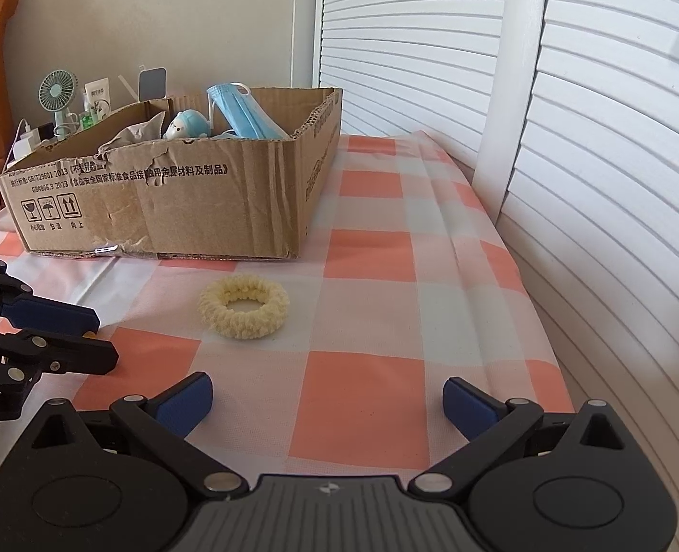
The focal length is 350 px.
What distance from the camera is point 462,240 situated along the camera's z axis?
0.25 metres

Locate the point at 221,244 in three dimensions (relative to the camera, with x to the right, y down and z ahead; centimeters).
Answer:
(-7.1, -2.0, 20.9)

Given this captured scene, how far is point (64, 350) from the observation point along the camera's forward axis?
11.7 cm

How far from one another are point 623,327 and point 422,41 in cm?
46.0

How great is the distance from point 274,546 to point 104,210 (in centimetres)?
22.9

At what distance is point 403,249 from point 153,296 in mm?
163

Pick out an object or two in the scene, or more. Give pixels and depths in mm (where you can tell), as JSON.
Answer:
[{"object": "cream ring", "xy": [244, 313]}, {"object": "bench", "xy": [365, 399], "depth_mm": 146}]

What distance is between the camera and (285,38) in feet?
2.77

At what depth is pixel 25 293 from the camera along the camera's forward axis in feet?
0.43

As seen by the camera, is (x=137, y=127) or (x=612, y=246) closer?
(x=612, y=246)

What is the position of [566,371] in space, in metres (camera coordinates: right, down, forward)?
(0.211, 0.085, 0.275)

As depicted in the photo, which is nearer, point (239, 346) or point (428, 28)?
point (239, 346)

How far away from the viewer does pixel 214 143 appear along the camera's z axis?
0.17 m

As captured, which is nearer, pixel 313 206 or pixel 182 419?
pixel 182 419

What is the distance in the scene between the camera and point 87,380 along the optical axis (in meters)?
0.14

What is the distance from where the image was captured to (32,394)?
5.05 inches

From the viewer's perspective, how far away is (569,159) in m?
0.24

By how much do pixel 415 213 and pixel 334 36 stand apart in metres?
0.71
